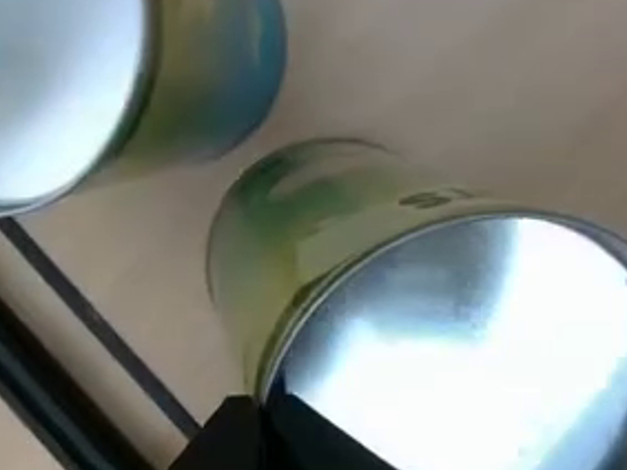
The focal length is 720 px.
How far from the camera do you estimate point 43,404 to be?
0.926 ft

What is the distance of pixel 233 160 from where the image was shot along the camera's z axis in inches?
8.63

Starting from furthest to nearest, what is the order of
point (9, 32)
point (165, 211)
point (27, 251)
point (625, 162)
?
1. point (27, 251)
2. point (165, 211)
3. point (625, 162)
4. point (9, 32)

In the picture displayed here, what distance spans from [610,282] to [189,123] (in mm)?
86

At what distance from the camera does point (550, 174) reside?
205mm

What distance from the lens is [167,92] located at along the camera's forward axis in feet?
0.430

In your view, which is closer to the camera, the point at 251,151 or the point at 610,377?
the point at 610,377

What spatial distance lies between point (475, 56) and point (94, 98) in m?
0.117

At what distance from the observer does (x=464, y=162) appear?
20.8cm

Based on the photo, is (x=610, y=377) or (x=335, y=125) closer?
(x=610, y=377)

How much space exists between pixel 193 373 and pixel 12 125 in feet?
0.432

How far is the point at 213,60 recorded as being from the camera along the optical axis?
0.152 meters

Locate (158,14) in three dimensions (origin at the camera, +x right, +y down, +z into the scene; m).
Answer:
(-0.026, -0.036, 0.120)

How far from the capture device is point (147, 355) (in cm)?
23.8

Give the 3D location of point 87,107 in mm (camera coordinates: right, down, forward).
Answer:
(-38, -22, 120)

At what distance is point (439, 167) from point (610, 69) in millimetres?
46

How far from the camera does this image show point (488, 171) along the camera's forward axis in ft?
0.681

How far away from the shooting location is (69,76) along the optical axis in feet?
0.392

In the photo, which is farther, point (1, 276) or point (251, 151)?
point (1, 276)

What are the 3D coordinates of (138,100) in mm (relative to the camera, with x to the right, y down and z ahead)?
(-30, -23, 121)

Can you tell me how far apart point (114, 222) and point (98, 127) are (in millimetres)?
115

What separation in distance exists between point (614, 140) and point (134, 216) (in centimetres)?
13.8

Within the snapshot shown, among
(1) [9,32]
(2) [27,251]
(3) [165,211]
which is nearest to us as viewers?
(1) [9,32]
